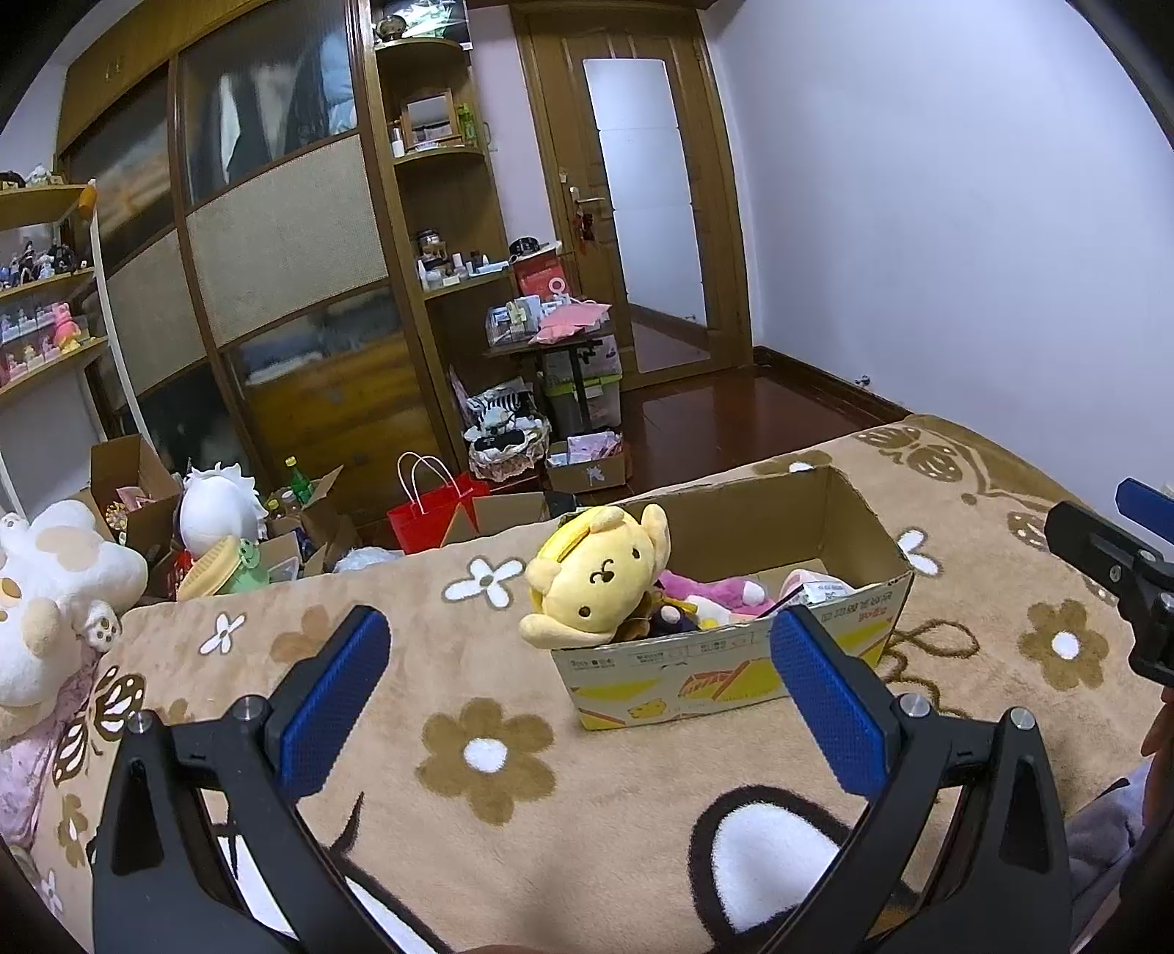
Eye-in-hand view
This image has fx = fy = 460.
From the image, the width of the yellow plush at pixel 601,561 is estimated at 6.4 cm.
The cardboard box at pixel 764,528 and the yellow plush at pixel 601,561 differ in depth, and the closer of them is the yellow plush.
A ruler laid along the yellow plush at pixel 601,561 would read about 9.5 cm.
